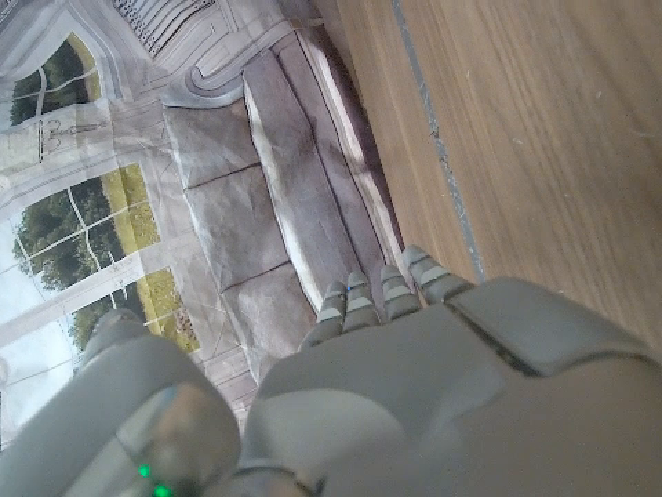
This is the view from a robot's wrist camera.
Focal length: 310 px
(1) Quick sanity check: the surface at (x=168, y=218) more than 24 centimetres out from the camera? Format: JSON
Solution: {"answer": true}
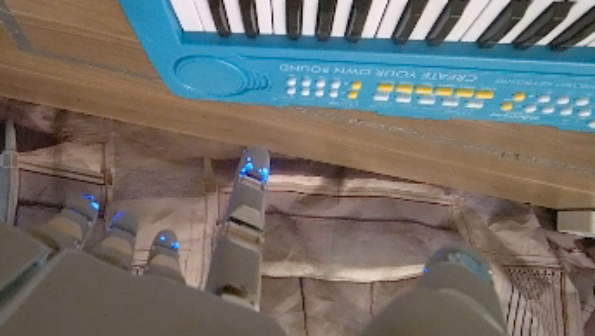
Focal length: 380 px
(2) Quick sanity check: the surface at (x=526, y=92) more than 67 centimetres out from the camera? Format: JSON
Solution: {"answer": false}
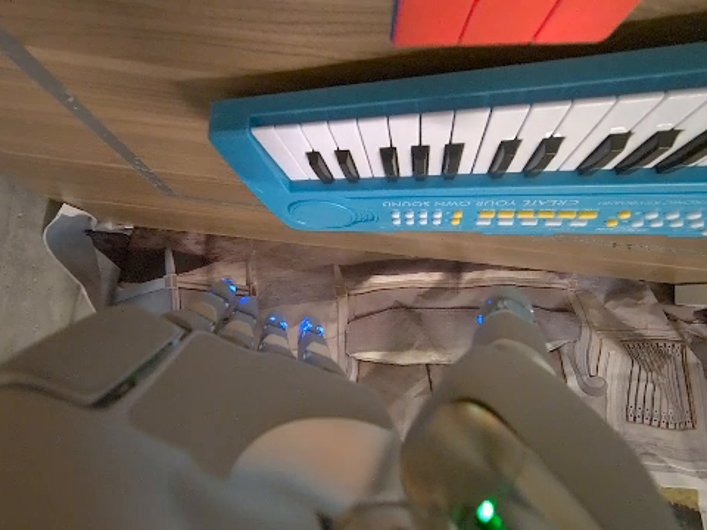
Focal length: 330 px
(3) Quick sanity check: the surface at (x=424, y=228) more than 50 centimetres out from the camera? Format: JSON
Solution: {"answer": false}
